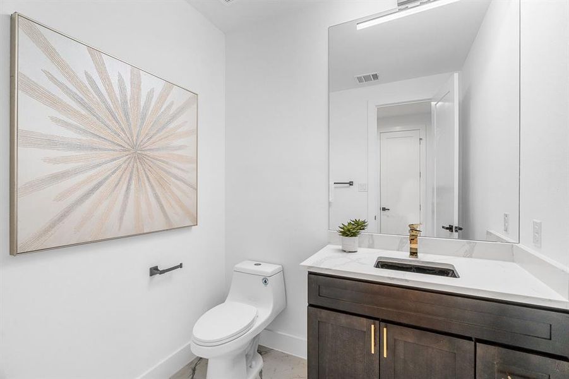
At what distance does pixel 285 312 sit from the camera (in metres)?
2.10

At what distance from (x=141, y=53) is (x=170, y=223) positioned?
3.52ft

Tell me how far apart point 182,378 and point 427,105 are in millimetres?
2344

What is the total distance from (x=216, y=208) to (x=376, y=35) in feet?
5.67

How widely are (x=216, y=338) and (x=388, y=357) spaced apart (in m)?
0.87

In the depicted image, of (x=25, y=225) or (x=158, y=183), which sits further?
(x=158, y=183)

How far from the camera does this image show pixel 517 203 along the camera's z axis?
1.35m

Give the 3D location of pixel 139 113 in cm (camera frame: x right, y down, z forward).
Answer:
(-86, -45, 162)

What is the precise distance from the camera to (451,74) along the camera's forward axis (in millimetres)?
1616

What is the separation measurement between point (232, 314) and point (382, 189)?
1.26 m

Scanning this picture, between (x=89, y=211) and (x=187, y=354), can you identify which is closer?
(x=89, y=211)

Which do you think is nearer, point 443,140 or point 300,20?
point 443,140

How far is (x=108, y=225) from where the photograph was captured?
1452mm

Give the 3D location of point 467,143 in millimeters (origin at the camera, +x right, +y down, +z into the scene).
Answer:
(1059, -266, 1582)

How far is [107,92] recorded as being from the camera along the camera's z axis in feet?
4.71

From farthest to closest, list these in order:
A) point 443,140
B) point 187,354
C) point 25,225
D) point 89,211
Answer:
point 187,354
point 443,140
point 89,211
point 25,225

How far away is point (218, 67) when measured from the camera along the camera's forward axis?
7.51ft

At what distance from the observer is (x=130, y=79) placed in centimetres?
156

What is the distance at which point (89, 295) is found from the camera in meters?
1.39

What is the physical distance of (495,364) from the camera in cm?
103

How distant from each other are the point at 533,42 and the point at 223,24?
202cm

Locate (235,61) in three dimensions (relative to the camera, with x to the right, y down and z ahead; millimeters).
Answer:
(-418, -1085, 2312)

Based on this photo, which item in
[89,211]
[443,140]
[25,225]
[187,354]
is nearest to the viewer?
[25,225]
